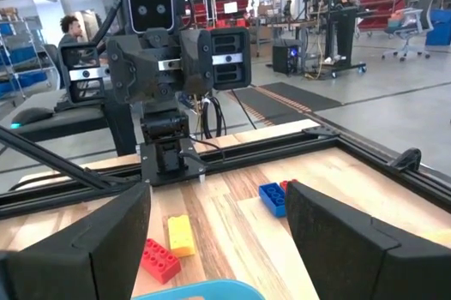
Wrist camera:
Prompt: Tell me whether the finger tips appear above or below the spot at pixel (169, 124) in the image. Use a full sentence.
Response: In the image, the finger tips are below the spot at pixel (169, 124).

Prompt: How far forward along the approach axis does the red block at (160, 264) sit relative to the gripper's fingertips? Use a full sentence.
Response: The axial distance from the jaws to the red block at (160, 264) is 7.1 inches.

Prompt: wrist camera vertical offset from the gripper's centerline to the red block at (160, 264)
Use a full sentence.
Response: The tool-frame vertical offset from the gripper line to the red block at (160, 264) comes out to 8.3 inches down.

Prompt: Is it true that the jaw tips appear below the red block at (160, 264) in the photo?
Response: No.

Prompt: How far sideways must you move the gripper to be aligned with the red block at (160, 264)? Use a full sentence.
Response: The arm's lateral step to align the jaws with the red block at (160, 264) is 2.0 inches to the left.

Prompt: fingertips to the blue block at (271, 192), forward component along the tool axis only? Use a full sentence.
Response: The fingertips would draw level with the blue block at (271, 192) after a forward move of 11.9 inches.

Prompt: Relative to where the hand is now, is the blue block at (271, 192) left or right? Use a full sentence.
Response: To reach the blue block at (271, 192), the hand has to go right.

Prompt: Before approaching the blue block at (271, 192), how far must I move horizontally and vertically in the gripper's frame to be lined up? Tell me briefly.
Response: Go 4.7 inches to the right and 6.9 inches down.

